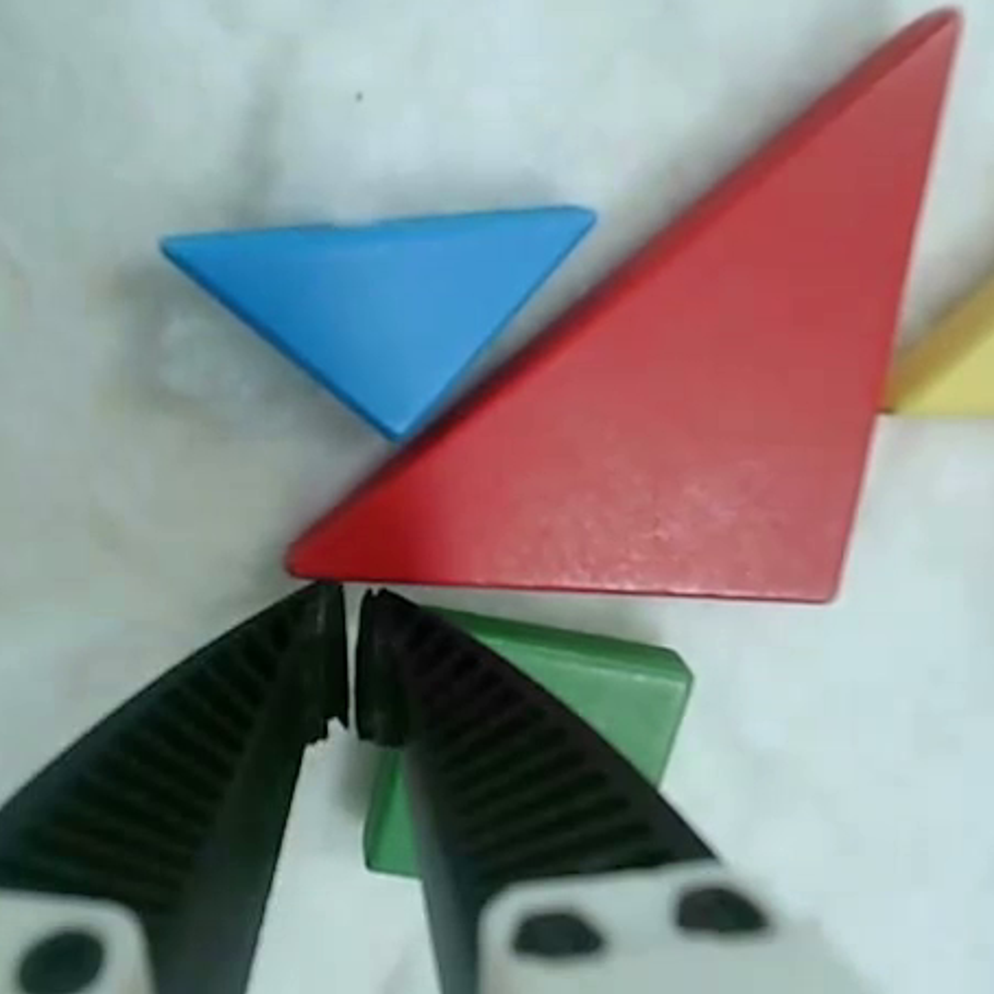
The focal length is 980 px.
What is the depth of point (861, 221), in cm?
11.3
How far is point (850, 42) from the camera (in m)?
0.115
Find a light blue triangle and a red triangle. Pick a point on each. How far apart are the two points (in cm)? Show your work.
Light blue triangle: pixel (381, 300), depth ≈ 10.9 cm
Red triangle: pixel (676, 416), depth ≈ 11.8 cm
Difference across the image ≈ 3.7 cm
Depth difference = 11.8 − 10.9 = 0.9 cm
Total distance = √(difference across the image² + depth difference²) = √(3.7² + 0.9²) = 3.8 cm
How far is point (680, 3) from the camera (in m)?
0.112
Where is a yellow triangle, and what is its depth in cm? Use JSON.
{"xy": [992, 341], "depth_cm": 11.9}
